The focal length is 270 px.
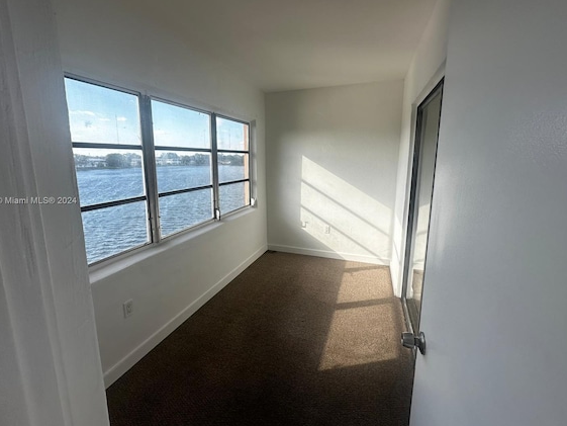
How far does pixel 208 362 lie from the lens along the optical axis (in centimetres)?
203

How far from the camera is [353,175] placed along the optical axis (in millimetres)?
3807

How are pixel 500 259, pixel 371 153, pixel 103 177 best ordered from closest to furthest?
pixel 500 259 < pixel 103 177 < pixel 371 153

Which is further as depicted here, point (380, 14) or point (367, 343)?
point (367, 343)

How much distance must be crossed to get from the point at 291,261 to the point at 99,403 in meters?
3.49

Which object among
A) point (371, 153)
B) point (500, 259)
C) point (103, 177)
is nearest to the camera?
point (500, 259)

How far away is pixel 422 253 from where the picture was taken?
2.39m

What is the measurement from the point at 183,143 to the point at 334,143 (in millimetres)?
2153

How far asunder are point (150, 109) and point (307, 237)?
2863 millimetres

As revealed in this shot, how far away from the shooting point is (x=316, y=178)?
398cm

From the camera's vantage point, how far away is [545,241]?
416mm

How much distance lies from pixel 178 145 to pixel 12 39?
7.01 ft

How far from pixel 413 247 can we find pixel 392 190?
3.89 ft

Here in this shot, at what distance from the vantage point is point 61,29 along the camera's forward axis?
1327 millimetres

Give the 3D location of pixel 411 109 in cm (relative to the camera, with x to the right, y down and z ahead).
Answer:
(126, -102, 271)

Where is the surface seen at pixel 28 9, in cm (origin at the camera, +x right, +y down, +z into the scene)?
(-37, -29, 36)

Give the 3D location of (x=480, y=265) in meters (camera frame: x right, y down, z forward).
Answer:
(0.43, 0.11, 0.62)

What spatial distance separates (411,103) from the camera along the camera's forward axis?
8.71 ft

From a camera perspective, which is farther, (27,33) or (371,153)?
(371,153)

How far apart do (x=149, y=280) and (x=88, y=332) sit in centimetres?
171

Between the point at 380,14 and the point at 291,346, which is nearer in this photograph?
the point at 380,14

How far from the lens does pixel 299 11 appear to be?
179 cm

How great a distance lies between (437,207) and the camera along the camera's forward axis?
1.01 meters
